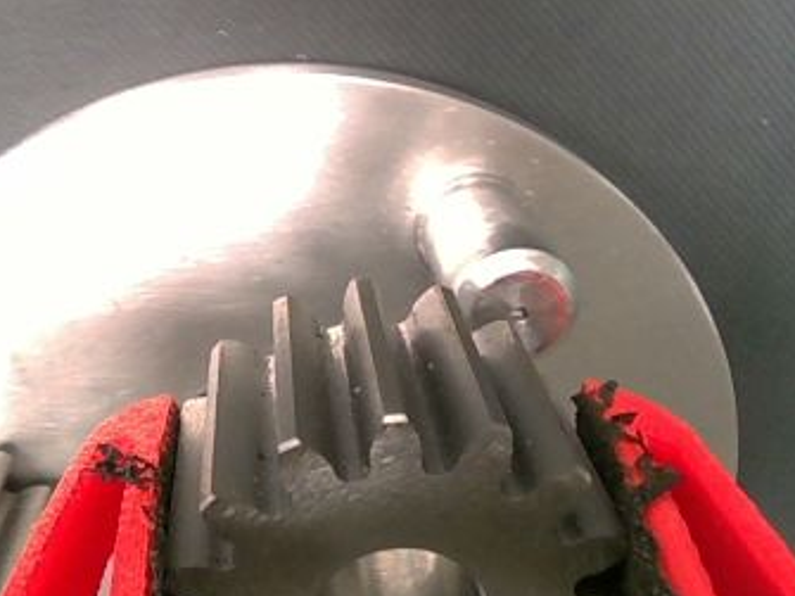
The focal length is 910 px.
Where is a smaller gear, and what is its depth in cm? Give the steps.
Pixel: (373, 566)
Endpoints: (174, 518), (615, 518)
Apparent size = 615 − 174 = 441 px
True size ≈ 3.8 cm
Distance from the camera = focal length × true size / apparent size = 910 × 3.8 / 441 = 7.8 cm
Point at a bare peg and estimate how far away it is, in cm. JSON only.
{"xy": [497, 255], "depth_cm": 11.2}
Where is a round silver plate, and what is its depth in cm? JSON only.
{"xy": [195, 236], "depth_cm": 12.7}
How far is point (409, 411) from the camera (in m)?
0.08
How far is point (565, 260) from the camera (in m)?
0.13
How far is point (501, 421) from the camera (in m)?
0.08
